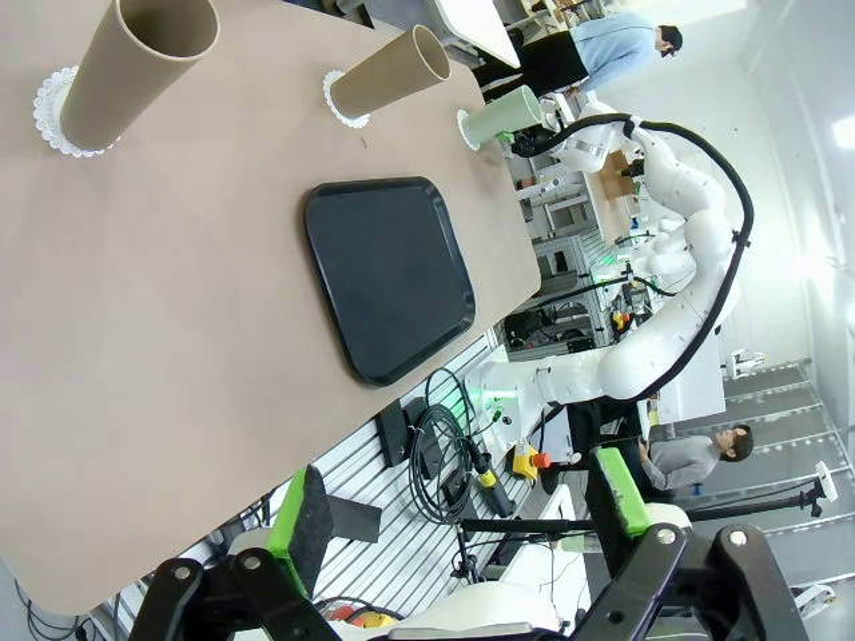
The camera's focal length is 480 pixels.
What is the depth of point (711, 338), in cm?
216.9
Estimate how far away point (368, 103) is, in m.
0.636
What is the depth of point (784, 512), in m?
2.645
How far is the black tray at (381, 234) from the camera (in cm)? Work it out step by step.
Physical size ≈ 26.6 cm
Edge pixels: (363, 182), (422, 361)
Size in the image = √((422 - 363)² + (361 - 182)²) = 188 px
Distance from the camera = focal length · physical size / size in the image = 480 · 26.6 / 188 = 67.9 cm
